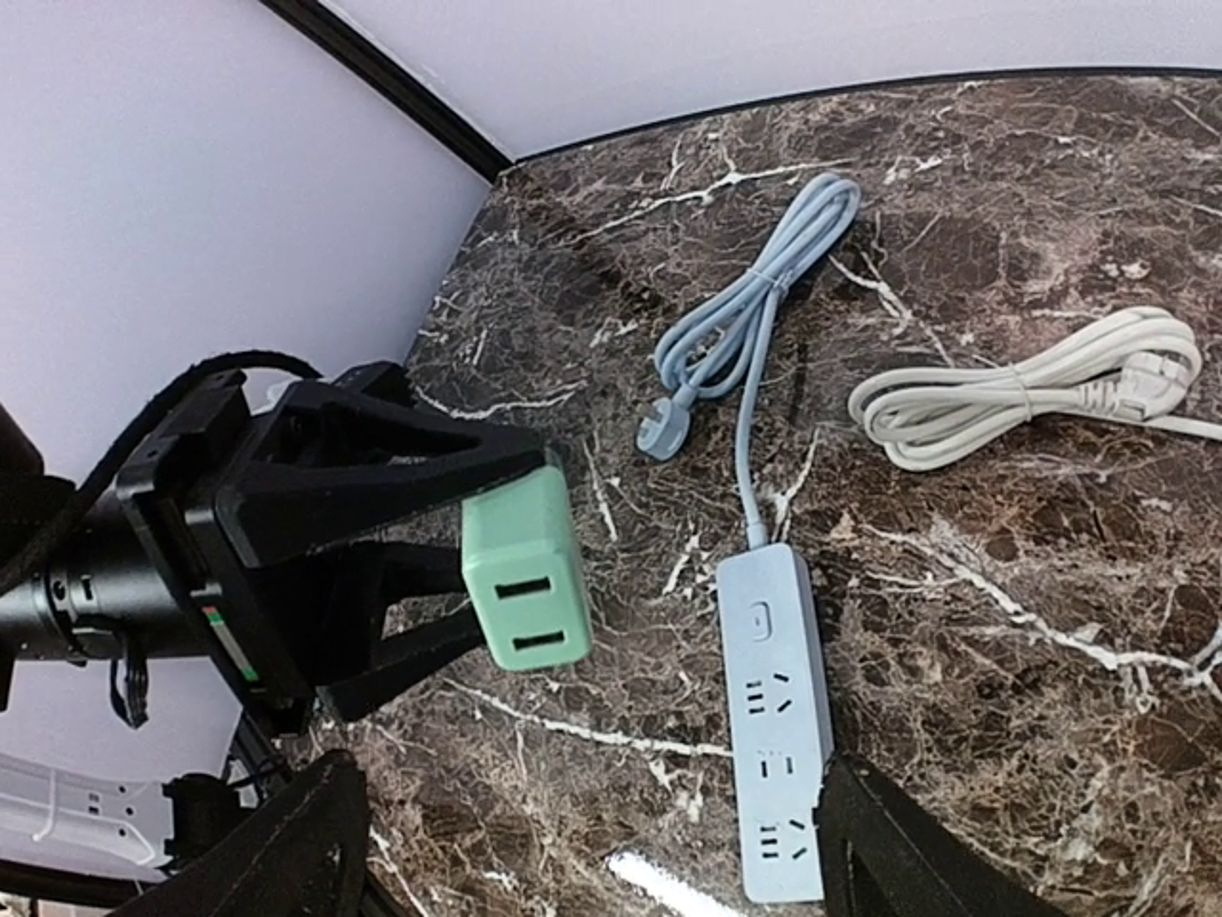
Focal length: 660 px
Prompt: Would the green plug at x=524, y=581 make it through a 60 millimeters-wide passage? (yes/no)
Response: yes

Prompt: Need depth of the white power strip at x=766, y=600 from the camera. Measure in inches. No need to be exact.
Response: 12 inches

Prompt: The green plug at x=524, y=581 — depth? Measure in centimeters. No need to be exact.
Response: 15 centimeters

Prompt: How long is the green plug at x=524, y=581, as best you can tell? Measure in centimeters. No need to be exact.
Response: 5 centimeters

